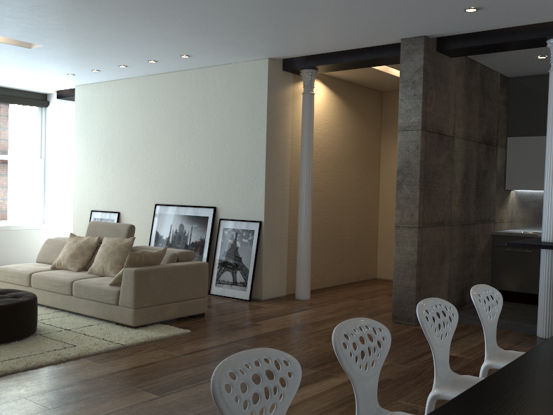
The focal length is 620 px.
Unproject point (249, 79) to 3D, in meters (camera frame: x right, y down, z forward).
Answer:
(-0.35, -1.62, 7.87)

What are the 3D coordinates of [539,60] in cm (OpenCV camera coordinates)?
(313, -175, 747)

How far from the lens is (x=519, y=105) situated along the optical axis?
8454 millimetres

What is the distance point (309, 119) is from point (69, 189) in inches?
213

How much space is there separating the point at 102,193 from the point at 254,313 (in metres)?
3.97

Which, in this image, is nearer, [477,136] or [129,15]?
[129,15]

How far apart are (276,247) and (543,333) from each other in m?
3.26

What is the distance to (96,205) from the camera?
979cm

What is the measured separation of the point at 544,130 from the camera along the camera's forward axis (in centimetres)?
827

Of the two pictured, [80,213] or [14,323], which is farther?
[80,213]

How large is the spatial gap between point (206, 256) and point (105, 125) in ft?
9.82

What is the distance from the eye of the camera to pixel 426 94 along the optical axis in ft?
21.3

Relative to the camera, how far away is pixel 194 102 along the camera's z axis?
27.8 feet

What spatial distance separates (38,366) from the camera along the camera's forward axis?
15.2ft

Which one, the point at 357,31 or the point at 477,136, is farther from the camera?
the point at 477,136

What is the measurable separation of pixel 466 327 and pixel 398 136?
2.11 m

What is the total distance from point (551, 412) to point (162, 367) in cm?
339

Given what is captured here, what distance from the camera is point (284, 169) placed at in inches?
316

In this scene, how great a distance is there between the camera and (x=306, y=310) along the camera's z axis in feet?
23.5

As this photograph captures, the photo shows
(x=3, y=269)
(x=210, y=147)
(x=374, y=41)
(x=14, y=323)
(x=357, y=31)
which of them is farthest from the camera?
(x=210, y=147)

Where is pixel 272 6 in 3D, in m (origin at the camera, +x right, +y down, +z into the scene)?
(-0.03, -1.78, 5.55)

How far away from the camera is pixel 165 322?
6.31 meters

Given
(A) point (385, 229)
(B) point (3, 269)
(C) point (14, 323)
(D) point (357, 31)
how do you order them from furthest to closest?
(A) point (385, 229)
(B) point (3, 269)
(D) point (357, 31)
(C) point (14, 323)
